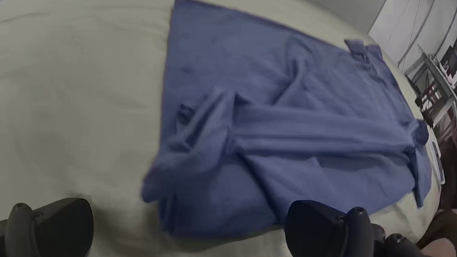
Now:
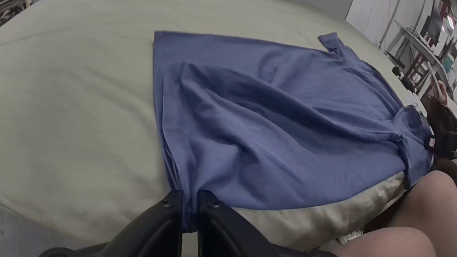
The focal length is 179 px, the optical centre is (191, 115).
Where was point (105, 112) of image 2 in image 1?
[46, 173]
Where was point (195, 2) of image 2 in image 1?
out of view
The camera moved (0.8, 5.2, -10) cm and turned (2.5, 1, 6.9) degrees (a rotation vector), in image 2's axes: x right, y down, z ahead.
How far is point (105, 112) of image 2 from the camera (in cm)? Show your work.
In image 1: (46, 173)
Lens distortion: too large to triangulate
Depth: about 17.9 cm
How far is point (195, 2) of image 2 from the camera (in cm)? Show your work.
In image 1: out of view, so can't triangulate
Depth: about 43.8 cm
